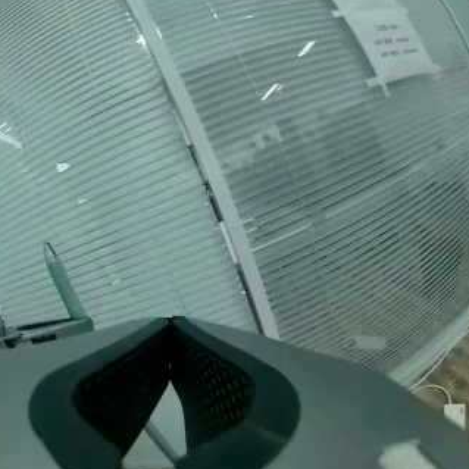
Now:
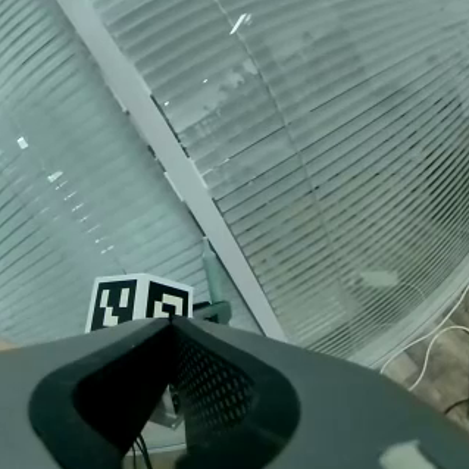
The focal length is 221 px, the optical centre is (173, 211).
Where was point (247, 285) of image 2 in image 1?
[269, 326]
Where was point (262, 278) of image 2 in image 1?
[278, 323]
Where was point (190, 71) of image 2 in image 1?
[256, 186]
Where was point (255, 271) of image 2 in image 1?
[274, 317]
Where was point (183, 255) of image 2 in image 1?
[228, 300]
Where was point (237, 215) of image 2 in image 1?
[269, 278]
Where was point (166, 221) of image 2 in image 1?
[223, 276]
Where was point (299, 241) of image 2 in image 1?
[306, 301]
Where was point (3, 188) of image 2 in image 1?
[111, 233]
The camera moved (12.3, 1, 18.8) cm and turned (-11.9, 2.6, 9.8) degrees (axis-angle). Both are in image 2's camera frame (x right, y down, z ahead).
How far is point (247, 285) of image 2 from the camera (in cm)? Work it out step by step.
In image 1: (269, 326)
Lens distortion: too large to triangulate
Depth ≈ 34.3 cm
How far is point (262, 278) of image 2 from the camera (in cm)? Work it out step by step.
In image 1: (278, 323)
Lens distortion: too large to triangulate
Depth ≈ 37.6 cm
